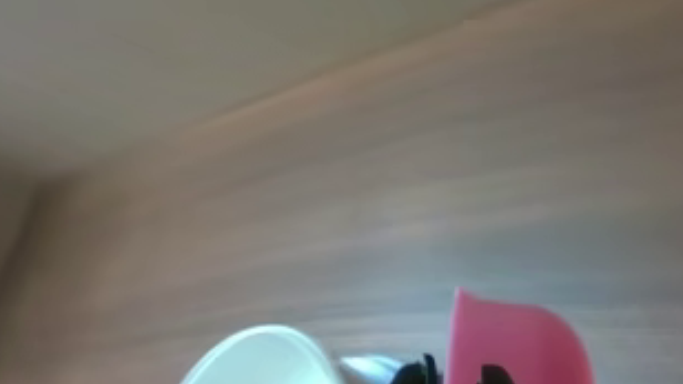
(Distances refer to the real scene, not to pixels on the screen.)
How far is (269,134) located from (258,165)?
32 mm

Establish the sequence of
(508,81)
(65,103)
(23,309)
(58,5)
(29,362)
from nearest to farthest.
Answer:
(508,81) → (58,5) → (65,103) → (29,362) → (23,309)

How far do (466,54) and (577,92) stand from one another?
115 mm

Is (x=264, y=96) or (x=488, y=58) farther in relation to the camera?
(x=264, y=96)

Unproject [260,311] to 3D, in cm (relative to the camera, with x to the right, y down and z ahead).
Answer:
(-6.1, 9.4, 59.6)

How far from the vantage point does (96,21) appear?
26.11 inches

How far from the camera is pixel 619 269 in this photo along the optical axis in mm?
368

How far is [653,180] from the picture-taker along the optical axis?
370 mm

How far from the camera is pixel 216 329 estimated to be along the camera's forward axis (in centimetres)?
63.2

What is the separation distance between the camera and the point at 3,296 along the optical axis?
41.13 inches

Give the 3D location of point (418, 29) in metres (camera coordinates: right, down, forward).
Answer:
(0.063, -0.131, 0.573)

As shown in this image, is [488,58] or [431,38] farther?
[431,38]

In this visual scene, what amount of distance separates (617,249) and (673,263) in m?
0.03

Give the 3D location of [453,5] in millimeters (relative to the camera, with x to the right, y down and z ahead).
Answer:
(86, -142, 535)

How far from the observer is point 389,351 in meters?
0.47

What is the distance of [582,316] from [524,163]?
4.35 inches

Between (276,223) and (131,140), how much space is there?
0.35 m

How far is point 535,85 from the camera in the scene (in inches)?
18.20

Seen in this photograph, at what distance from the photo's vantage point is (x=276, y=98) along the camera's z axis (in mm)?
713

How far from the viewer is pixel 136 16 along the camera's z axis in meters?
0.65

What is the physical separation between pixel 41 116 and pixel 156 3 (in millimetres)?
340

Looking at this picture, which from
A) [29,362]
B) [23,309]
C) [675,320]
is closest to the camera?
[675,320]

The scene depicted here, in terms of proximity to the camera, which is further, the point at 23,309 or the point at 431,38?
the point at 23,309
